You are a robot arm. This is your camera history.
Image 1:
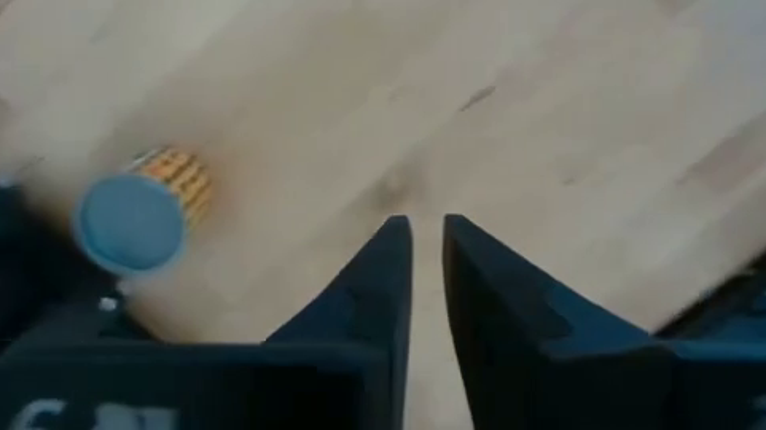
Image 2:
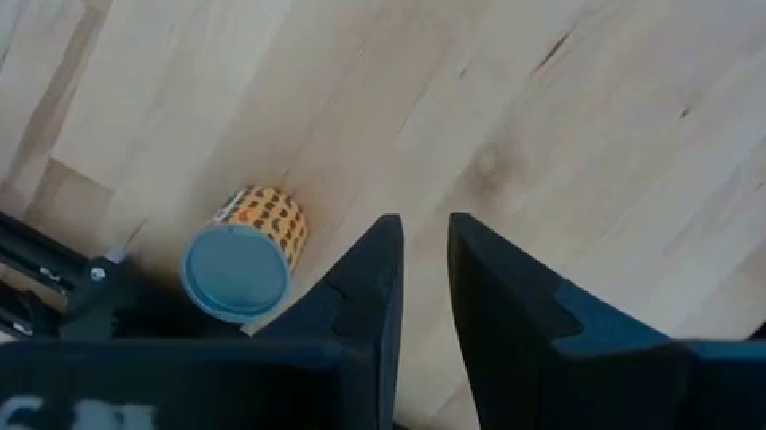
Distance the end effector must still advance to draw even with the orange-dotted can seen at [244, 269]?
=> around 6.3 inches
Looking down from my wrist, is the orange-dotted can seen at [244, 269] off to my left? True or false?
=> true
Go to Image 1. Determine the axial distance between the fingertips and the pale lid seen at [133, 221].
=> around 6.6 inches
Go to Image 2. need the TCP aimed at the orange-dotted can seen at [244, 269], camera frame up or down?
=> down
